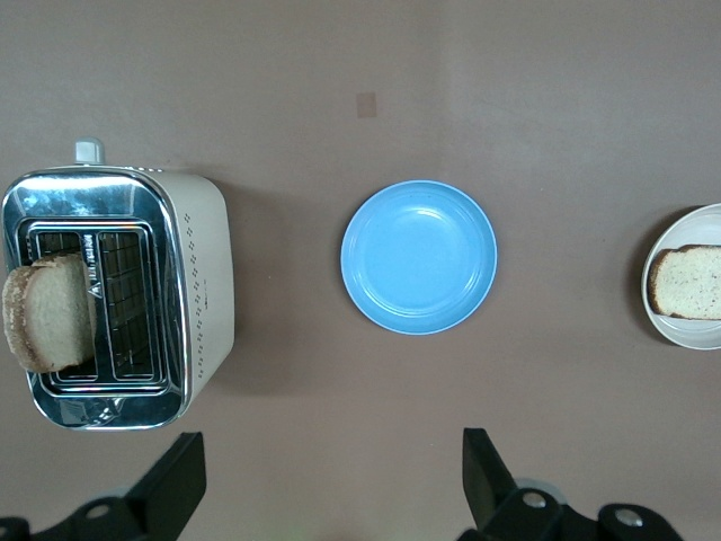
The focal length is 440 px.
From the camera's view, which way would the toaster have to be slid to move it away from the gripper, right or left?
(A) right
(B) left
B

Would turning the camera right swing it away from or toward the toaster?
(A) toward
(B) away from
B

